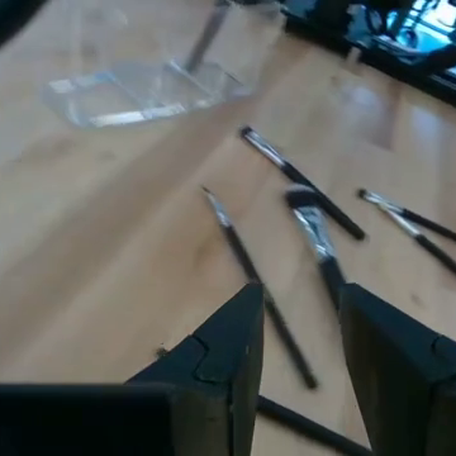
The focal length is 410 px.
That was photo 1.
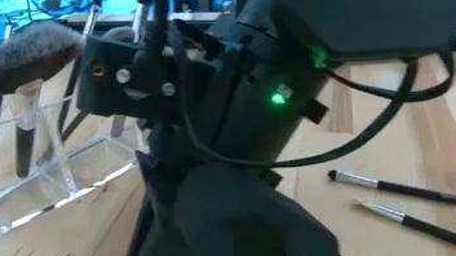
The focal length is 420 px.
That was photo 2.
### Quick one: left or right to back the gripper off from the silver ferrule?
left

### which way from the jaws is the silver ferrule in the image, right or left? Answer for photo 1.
right

